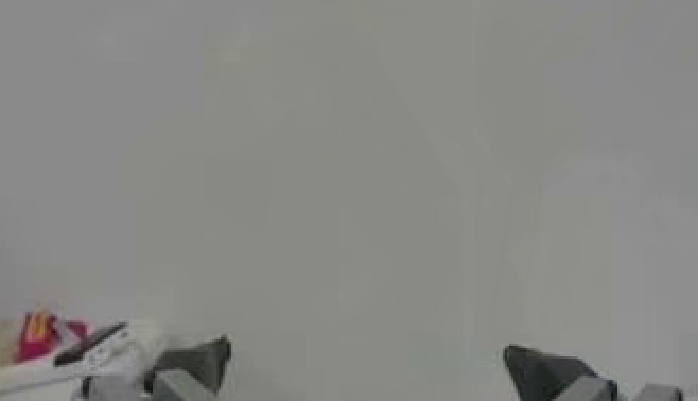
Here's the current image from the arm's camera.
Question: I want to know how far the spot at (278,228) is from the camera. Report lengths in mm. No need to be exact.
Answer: Approximately 710 millimetres.

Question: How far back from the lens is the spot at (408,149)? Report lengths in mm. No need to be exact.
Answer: Approximately 679 millimetres.

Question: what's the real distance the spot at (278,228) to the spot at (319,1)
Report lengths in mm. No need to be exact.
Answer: Approximately 228 millimetres.

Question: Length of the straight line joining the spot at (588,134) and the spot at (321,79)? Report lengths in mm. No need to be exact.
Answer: Approximately 259 millimetres.

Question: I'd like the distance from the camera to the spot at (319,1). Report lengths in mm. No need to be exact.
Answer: Approximately 669 millimetres.

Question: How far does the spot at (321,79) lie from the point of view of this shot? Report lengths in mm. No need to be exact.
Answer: Approximately 681 millimetres.

